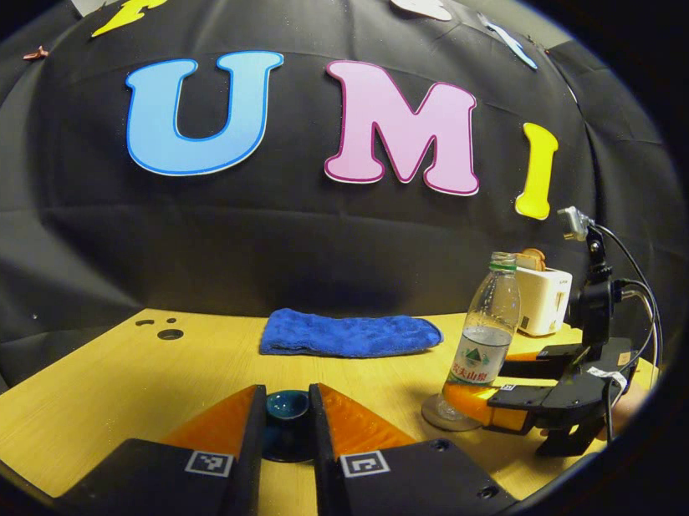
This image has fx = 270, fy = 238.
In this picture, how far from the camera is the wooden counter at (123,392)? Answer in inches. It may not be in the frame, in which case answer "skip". about 8.9 inches
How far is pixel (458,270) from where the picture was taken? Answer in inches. about 24.9 inches
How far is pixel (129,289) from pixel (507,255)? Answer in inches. about 28.9 inches
